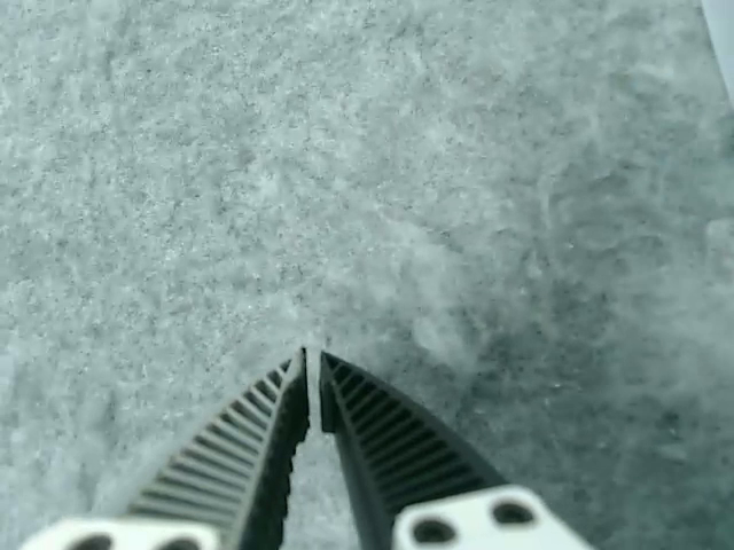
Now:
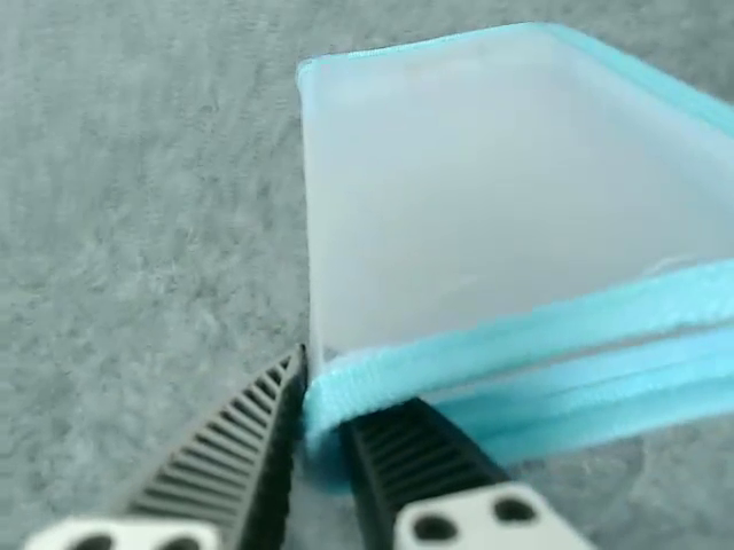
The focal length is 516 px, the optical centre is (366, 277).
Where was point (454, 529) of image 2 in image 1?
on the gripper
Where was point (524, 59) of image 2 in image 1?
out of view
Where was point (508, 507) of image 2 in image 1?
on the gripper
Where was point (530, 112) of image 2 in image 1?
out of view
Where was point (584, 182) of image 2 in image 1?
out of view
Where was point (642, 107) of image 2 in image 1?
out of view
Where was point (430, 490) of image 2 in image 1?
on the gripper
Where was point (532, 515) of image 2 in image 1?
on the gripper
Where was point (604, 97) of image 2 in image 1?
out of view
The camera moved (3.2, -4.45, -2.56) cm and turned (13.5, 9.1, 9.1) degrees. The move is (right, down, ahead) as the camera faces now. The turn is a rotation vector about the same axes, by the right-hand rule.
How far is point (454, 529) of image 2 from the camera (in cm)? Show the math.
Same point in image 1: it moves with the camera, so can't triangulate
Depth by eye ≈ 7.2 cm
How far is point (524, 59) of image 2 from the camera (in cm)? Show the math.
Same point in image 1: out of view, so can't triangulate
Depth by eye ≈ 23.0 cm
